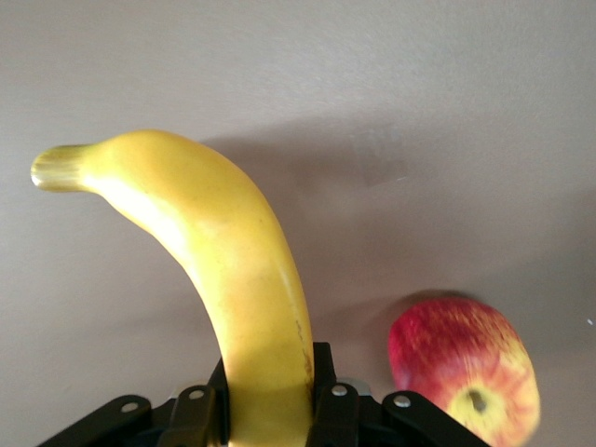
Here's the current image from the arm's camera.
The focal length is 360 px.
[request] How far would I have to move to get from the point at (x=126, y=117) to the point at (x=253, y=98) in a straight line in millimetres? Roughly is fine.
[reply] 67
[request] How far would I have to move to get from the point at (x=392, y=143) to the point at (x=393, y=20) in a straight line in millimetres? Roughly is fine.
[reply] 57
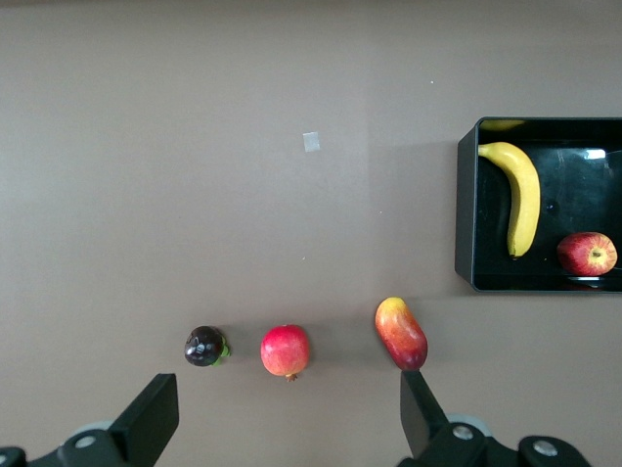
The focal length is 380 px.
[request] How far would I have to move to get from the point at (x=488, y=250) to the point at (x=17, y=192) in a straight line in millimetres? Roughly is fine.
[reply] 793
[request] How far would I have to move to get from the point at (x=172, y=52) to the point at (x=98, y=306) in a straight line in millimetres? Roughly is fine.
[reply] 442
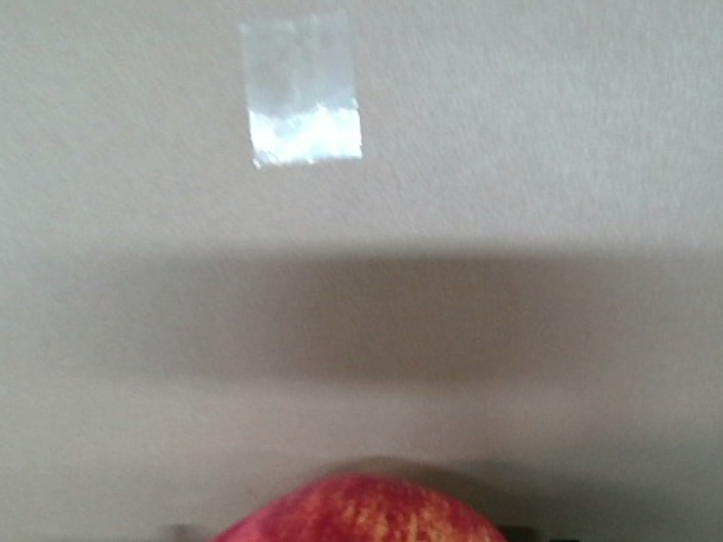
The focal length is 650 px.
[request] How far would I have to move to get from the point at (x=697, y=143) to the point at (x=300, y=387) in a straight line in millimetres? Roughly is fine.
[reply] 99
[request] How far would I have to move to get from the point at (x=482, y=201) to the point at (x=594, y=134) in a straight line in millimetres? Roughly is fine.
[reply] 27
